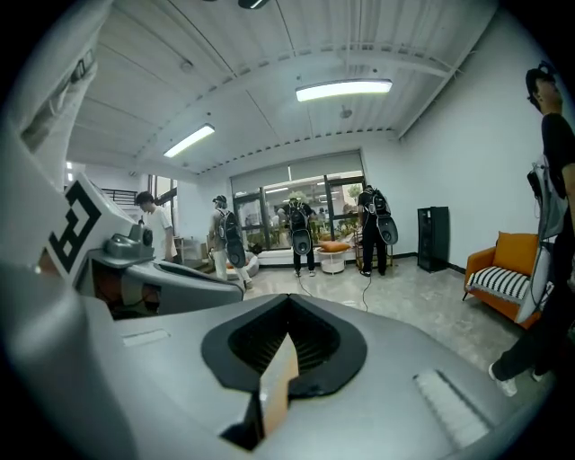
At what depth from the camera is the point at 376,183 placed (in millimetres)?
2486

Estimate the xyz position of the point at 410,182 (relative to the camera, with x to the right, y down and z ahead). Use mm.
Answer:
(2510, -953, 2249)

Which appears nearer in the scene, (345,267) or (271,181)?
(345,267)

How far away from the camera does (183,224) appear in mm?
3826

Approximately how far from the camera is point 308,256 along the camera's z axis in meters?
2.43

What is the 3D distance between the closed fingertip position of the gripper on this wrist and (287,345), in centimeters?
130.6

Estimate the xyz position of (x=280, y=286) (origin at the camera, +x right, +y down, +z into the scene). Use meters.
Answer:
(-0.173, 0.973, 2.163)

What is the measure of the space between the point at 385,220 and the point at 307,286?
158.0cm

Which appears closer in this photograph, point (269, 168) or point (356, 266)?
point (356, 266)

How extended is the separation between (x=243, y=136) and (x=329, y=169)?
1939 mm

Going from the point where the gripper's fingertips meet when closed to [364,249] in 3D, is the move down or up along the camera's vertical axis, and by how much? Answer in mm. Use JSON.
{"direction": "down", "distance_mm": 295}

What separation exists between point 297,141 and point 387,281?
10.453 feet

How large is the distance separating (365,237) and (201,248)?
4.10 meters

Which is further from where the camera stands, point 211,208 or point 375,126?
point 211,208

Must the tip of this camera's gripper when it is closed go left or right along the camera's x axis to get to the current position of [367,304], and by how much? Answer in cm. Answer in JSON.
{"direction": "right", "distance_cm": 88.4}

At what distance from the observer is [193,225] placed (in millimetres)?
3706

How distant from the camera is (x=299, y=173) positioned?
10.061ft

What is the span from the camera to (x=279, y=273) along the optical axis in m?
2.73

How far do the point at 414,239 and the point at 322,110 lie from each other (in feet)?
10.08

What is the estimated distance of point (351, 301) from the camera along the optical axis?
1443mm

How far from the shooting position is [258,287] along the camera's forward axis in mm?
2211

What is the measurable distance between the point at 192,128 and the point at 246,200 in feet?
6.88

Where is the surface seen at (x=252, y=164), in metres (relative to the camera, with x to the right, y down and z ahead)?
(-0.960, -1.552, 3.098)

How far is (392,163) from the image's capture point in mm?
2332

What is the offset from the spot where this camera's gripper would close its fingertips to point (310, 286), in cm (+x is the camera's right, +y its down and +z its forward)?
(30.9, 85.9, 191.5)
